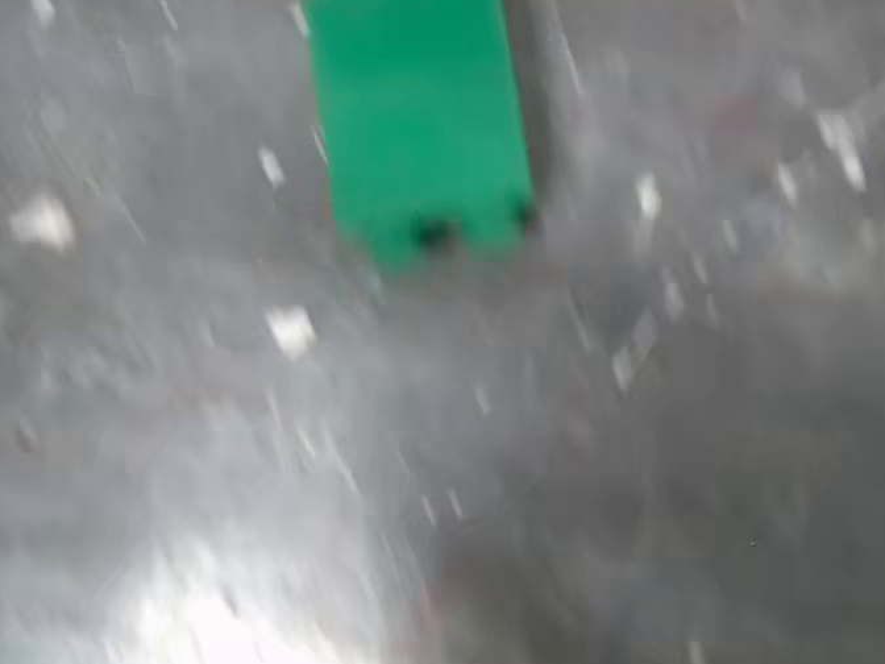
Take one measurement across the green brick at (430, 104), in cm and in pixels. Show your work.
Real span ≈ 3.1 cm
Opposite edges: (321, 122), (516, 90)
Apparent span = √((516 − 321)² + (122 − 90)²) = 198 px
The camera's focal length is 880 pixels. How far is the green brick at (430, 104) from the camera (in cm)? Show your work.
Distance from the camera = focal length × real span ÷ apparent span = 880 × 3.1 ÷ 198 = 13.8 cm
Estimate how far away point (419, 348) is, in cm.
15.2
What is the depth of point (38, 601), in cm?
16.0
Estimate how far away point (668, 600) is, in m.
0.143
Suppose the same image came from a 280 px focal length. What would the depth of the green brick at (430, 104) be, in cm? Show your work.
Distance from the camera = focal length × real span ÷ apparent span = 280 × 3.1 ÷ 198 = 4.4 cm
